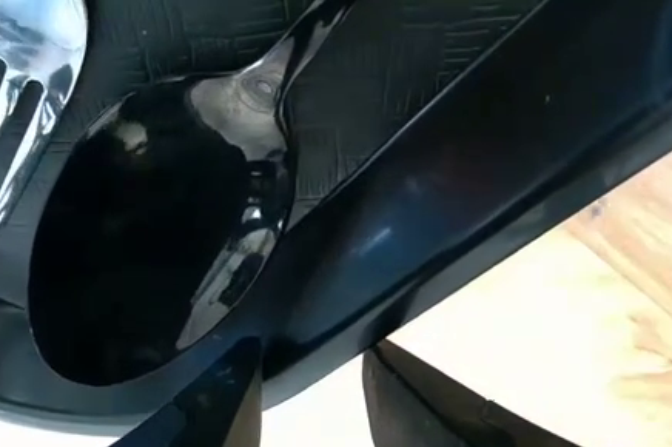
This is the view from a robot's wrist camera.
> To pass between the fork seen at (17, 28) and the blue-handled spoon seen at (148, 225) without going around either, which side of the fork seen at (17, 28) should the fingers skim past, right or left?
Right
> To set a block down between the fork seen at (17, 28) and the blue-handled spoon seen at (148, 225) in the image, which side of the fork seen at (17, 28) should it go on, left or right?
Right
> Scanning upward from the bottom edge of the image, which of the fork seen at (17, 28) or the blue-handled spoon seen at (148, 225) do you hit first?
The blue-handled spoon
> If this image were a map with north pointing down, which of the blue-handled spoon seen at (148, 225) or the fork seen at (17, 28) would lie further north?
The blue-handled spoon
